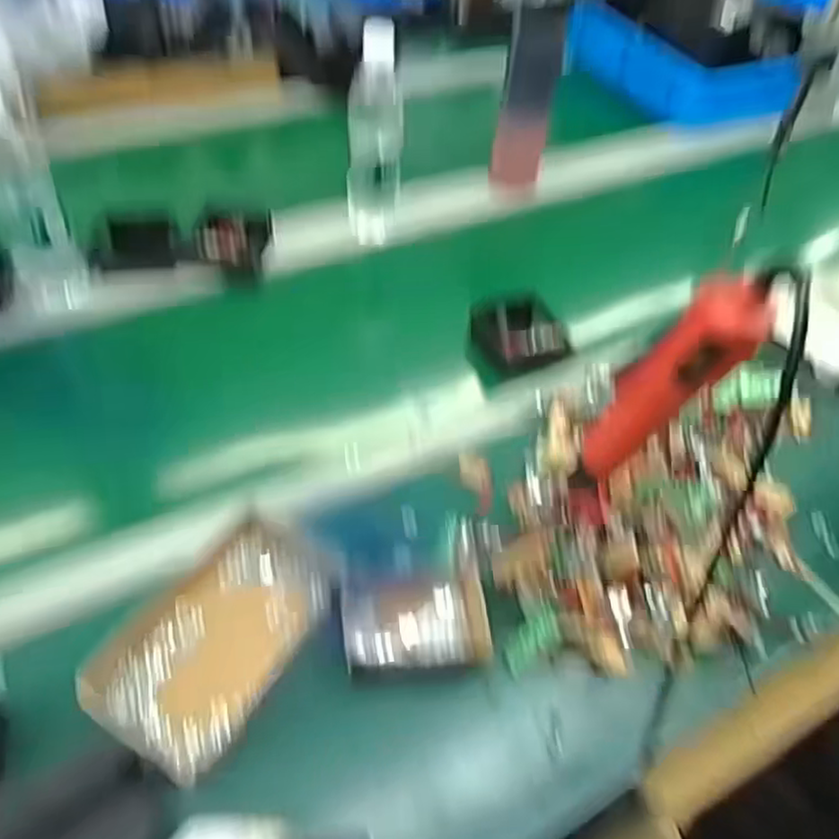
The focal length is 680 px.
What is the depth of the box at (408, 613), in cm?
53.7
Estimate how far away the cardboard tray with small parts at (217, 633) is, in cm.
50.3
